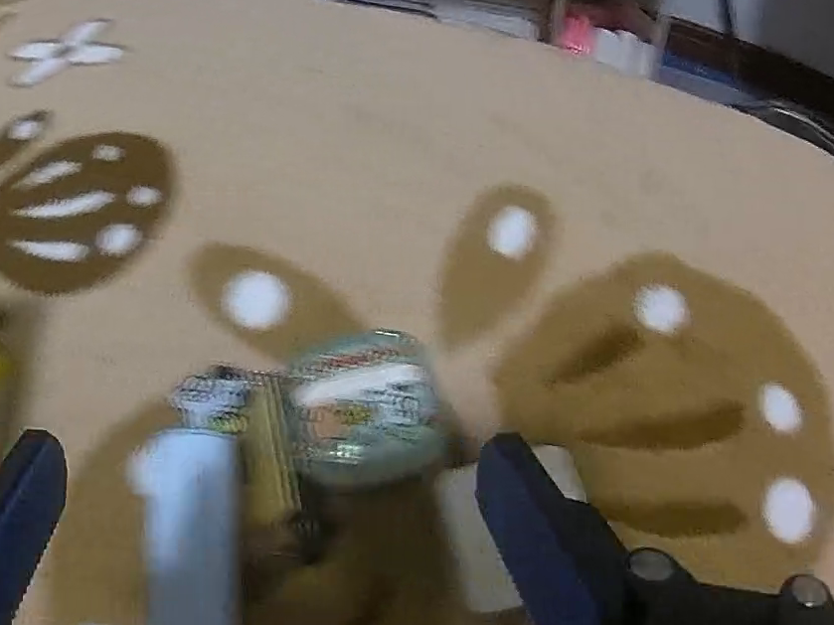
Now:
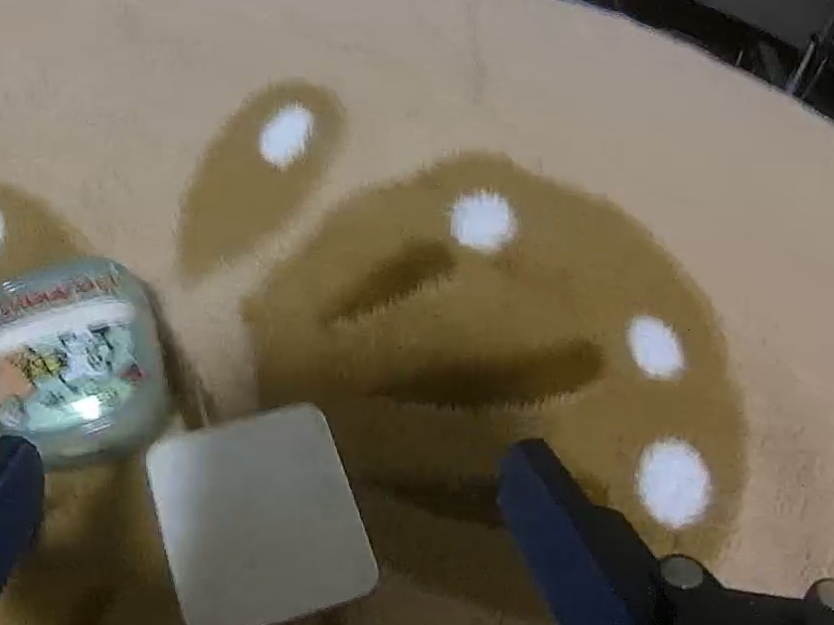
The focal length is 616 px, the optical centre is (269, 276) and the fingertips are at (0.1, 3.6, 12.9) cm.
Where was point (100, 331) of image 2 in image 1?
[401, 388]
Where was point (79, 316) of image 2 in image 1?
[381, 376]
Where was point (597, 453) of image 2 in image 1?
[737, 487]
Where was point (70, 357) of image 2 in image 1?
[380, 407]
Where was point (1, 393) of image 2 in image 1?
[319, 435]
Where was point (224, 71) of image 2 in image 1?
[448, 168]
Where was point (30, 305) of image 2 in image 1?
[338, 366]
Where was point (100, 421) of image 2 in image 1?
[404, 457]
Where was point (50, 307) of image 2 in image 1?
[355, 368]
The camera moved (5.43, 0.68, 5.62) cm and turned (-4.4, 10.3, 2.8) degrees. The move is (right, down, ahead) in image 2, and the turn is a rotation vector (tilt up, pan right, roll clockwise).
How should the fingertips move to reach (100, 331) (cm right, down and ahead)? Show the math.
In image 1: (401, 388)
Lens distortion: small
Without the rotation = (401, 388) rotated by (4.4, -10.3, -2.8) degrees = (291, 334)
Parallax in x = 291 - 100 = 191 px
Pixels from centre = 291 - 269 = 22 px
Depth = (focal length × move right - pixels from centre × move ahead) / parallax = (616 × 5.43 - 22 × 5.62) / 191 = (3344.88 - 123.64) / 191 = 3221.24 / 191 = 16.9 cm
Right of the camera ≈ -4.8 cm
Down from the camera ≈ 1.6 cm
Offset = (right, down, depth) - fingertips = (-4.8, 1.6, 16.9) - (0.1, 3.6, 12.9) = (-4.9, -2.0, 4.0) cm
Would the fingertips close on that exact spot? no
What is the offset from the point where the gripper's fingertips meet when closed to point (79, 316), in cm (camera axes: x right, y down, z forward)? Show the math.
In image 1: (381, 376)
Lens distortion: small
Without the rotation = (381, 376) rotated by (4.4, -10.3, -2.8) degrees = (272, 324)
Parallax in x = 272 - 79 = 193 px
Pixels from centre = 272 - 269 = 3 px
Depth = (focal length × move right - pixels from centre × move ahead) / parallax = (616 × 5.43 - 3 × 5.62) / 193 = (3344.88 - 16.86) / 193 = 3328.02 / 193 = 17.2 cm
Right of the camera ≈ -5.5 cm
Down from the camera ≈ 1.2 cm
Offset = (right, down, depth) - fingertips = (-5.5, 1.2, 17.2) - (0.1, 3.6, 12.9) = (-5.6, -2.4, 4.3) cm
Would the fingertips close on that exact spot? no
